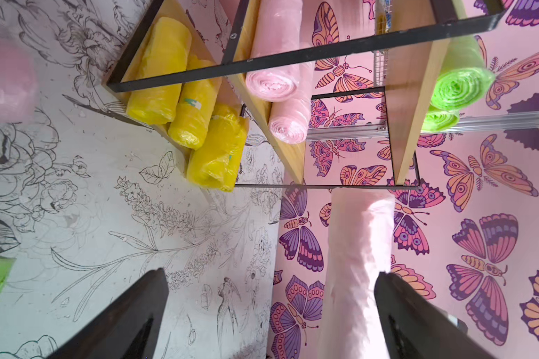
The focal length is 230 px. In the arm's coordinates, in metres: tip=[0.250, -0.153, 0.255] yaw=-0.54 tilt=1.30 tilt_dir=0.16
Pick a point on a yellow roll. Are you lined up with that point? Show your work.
Yellow roll: pixel (150, 107)
Spot straight below the gripper: (2, 252)
Error right in the image ≈ 0.099 m
Error up in the image ≈ 0.135 m
Image right, in the arm's axes = (cos(yaw), sin(yaw)) = (cos(-0.54), sin(-0.54)) = (0.858, -0.514)
Image up, in the arm's axes = (-sin(yaw), cos(yaw)) = (0.514, 0.858)
Move = error right * image right + error up * image up = 0.099 * (0.858, -0.514) + 0.135 * (0.514, 0.858) = (0.154, 0.065) m
Goal = tip + move = (0.250, -0.153) + (0.154, 0.065) = (0.404, -0.088) m
Length of the move = sqrt(0.154^2 + 0.065^2) = 0.167 m
Lined up (within 0.02 m)? 0.167 >= 0.02, so no
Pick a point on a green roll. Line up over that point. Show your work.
Green roll: pixel (463, 83)
Spot straight below the gripper: (2, 252)
Error right in the image ≈ 0.141 m
Error up in the image ≈ 0.129 m
Image right, in the arm's axes = (cos(yaw), sin(yaw)) = (cos(-0.54), sin(-0.54)) = (0.858, -0.514)
Image up, in the arm's axes = (-sin(yaw), cos(yaw)) = (0.514, 0.858)
Move = error right * image right + error up * image up = 0.141 * (0.858, -0.514) + 0.129 * (0.514, 0.858) = (0.187, 0.038) m
Goal = tip + move = (0.250, -0.153) + (0.187, 0.038) = (0.437, -0.115) m
Length of the move = sqrt(0.187^2 + 0.038^2) = 0.191 m
Lined up before the move (within 0.02 m)? 0.191 >= 0.02, so no
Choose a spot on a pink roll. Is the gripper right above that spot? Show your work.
Pink roll: pixel (271, 84)
Spot straight below the gripper: (2, 252)
Error right in the image ≈ 0.110 m
Error up in the image ≈ 0.143 m
Image right, in the arm's axes = (cos(yaw), sin(yaw)) = (cos(-0.54), sin(-0.54)) = (0.858, -0.514)
Image up, in the arm's axes = (-sin(yaw), cos(yaw)) = (0.514, 0.858)
Move = error right * image right + error up * image up = 0.110 * (0.858, -0.514) + 0.143 * (0.514, 0.858) = (0.168, 0.066) m
Goal = tip + move = (0.250, -0.153) + (0.168, 0.066) = (0.418, -0.087) m
Length of the move = sqrt(0.168^2 + 0.066^2) = 0.180 m
Lined up (within 0.02 m)? 0.180 >= 0.02, so no
